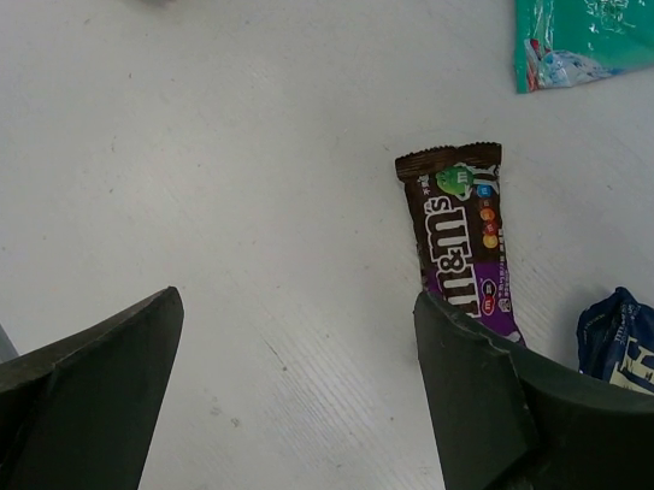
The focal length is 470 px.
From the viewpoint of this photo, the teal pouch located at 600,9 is 10.4 inches away.
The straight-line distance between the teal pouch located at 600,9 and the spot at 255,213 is 9.3 inches.
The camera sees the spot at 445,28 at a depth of 12.2 inches.
